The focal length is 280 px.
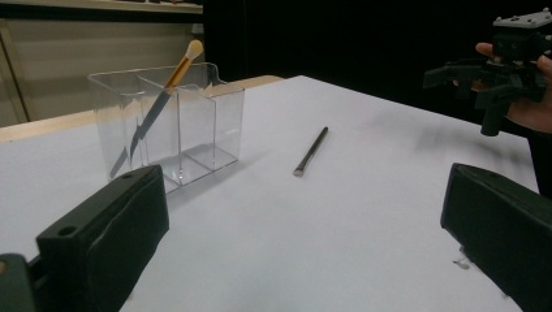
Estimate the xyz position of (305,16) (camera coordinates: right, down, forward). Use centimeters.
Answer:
(14.3, -66.4, 133.8)

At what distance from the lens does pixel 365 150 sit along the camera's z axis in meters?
0.405

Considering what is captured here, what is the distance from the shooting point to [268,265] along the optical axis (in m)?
0.207

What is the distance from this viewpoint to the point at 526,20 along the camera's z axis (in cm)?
36.3

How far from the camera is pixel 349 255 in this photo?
22.6cm

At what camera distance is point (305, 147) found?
15.22 inches

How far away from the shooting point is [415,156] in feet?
1.332

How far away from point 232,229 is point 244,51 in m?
1.482

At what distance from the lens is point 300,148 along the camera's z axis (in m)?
0.382

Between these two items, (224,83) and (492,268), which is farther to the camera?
(224,83)

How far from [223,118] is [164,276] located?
0.499 ft

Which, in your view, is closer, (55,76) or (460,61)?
(460,61)

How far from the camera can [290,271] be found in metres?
0.205

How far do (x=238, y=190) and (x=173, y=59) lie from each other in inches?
66.29

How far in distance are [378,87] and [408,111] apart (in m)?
0.690

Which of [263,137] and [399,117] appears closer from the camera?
[263,137]

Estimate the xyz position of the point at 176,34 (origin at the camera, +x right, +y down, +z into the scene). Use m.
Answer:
(-0.592, -0.723, 1.676)
